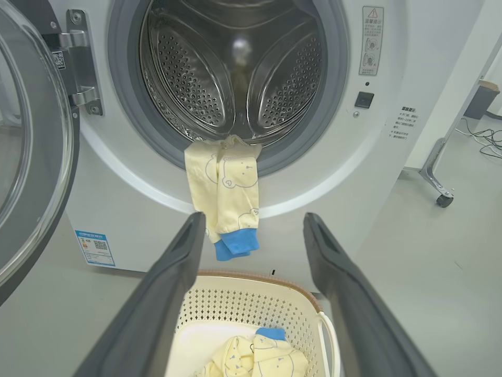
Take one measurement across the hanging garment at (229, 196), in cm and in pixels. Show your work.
Real size ≈ 11.9 cm
Edges: (192, 202), (259, 193)
Apparent size = √((259 − 192)² + (202 − 193)²) = 68 px
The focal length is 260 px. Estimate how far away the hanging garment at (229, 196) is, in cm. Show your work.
Distance from the camera = focal length × real size ÷ apparent size = 260 × 11.9 ÷ 68 = 45.5 cm
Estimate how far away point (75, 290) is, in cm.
57.4
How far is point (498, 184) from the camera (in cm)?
127.9
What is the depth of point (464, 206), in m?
1.081
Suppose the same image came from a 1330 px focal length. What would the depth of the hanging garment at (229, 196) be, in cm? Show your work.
Distance from the camera = focal length × real size ÷ apparent size = 1330 × 11.9 ÷ 68 = 232.8 cm
